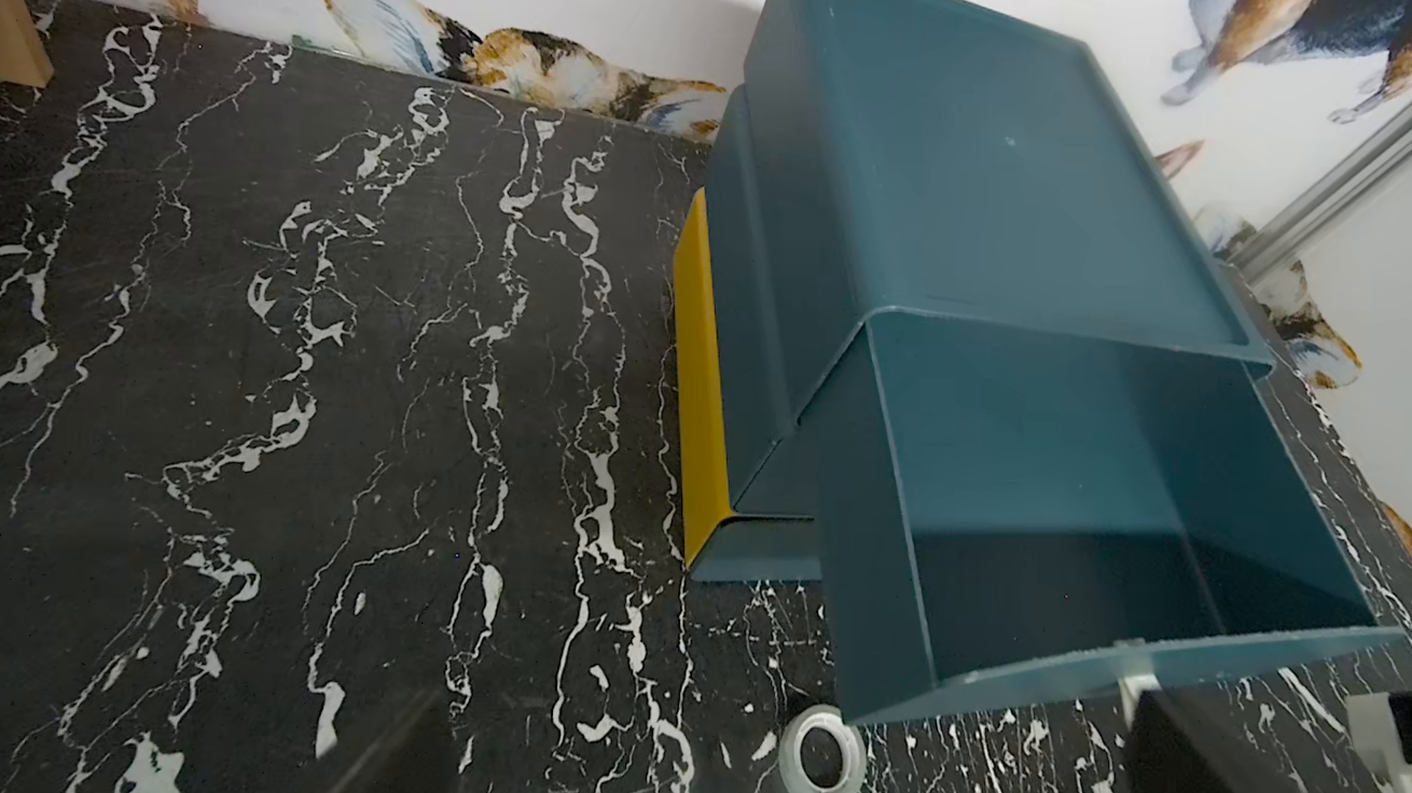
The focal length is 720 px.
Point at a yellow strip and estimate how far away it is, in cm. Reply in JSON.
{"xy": [706, 489], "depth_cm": 35.8}
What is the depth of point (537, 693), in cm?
32.8
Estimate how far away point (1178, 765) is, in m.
0.090
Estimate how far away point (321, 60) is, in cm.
48.5
